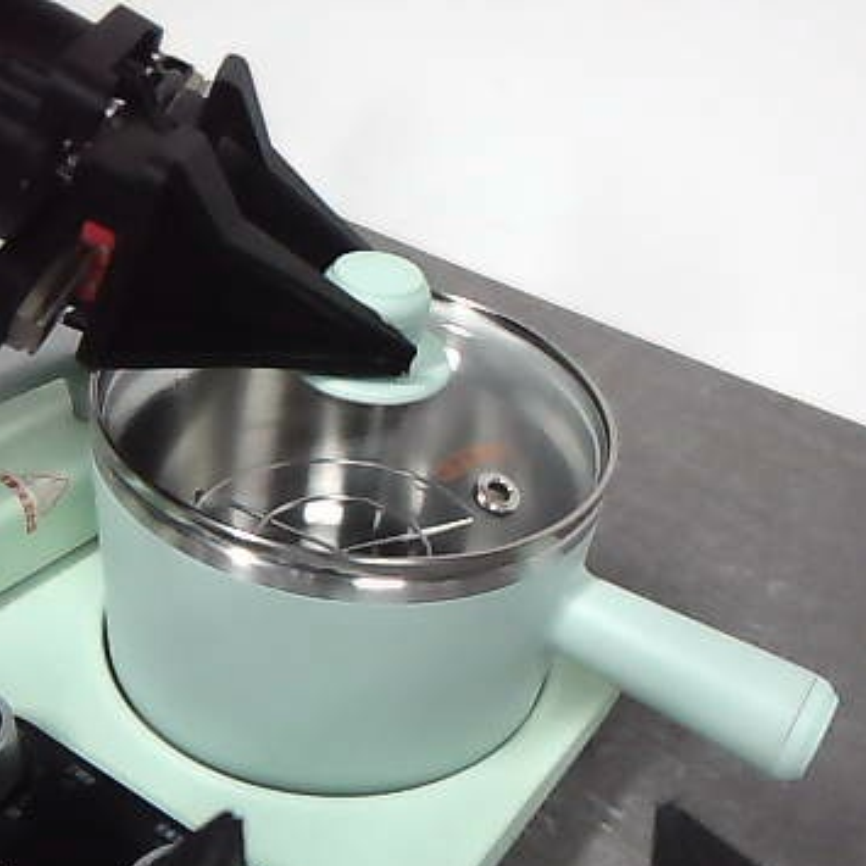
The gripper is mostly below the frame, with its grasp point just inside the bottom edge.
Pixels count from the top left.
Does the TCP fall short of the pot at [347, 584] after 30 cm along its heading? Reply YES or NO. NO
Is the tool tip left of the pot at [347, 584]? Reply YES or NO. NO
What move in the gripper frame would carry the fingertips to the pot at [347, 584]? left by 2.6 cm; down by 2.9 cm; forward by 15.4 cm
